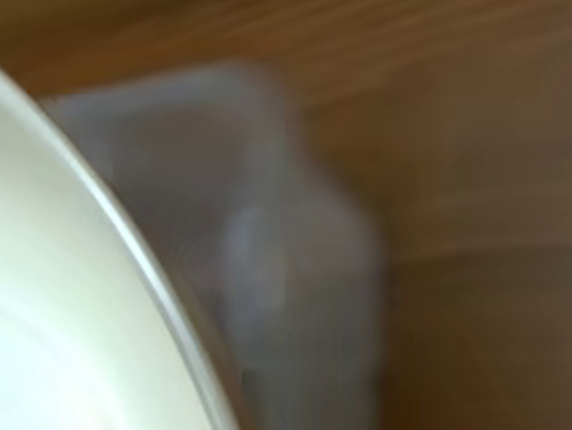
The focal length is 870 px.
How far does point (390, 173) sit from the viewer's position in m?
0.404

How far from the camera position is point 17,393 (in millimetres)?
147

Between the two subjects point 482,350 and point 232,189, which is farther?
point 232,189

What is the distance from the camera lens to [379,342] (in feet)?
1.276

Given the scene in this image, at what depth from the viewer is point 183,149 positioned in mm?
448

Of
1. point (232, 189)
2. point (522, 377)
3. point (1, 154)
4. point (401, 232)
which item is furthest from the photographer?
point (232, 189)

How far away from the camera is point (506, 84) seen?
388 mm

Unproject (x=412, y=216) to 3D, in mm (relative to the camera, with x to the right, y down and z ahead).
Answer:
(57, 1, 395)

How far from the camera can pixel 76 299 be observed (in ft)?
0.474

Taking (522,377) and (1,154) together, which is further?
(522,377)

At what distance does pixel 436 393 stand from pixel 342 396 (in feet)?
0.143

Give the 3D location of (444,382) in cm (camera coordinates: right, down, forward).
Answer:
(6.8, 7.2, 37.2)

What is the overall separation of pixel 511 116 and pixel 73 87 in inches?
9.66

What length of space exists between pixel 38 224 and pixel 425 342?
263mm

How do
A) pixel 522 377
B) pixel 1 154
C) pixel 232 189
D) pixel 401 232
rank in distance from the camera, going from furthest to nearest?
pixel 232 189 → pixel 401 232 → pixel 522 377 → pixel 1 154

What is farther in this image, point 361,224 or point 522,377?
point 361,224

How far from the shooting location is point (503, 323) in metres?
0.366

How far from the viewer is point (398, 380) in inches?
15.02

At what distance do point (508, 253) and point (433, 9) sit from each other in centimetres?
12.1

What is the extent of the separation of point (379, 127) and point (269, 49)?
76 mm

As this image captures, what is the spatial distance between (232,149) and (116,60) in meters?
0.094

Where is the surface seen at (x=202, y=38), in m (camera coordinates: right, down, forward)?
(-0.044, -0.092, 0.465)

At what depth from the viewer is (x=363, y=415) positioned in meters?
0.384
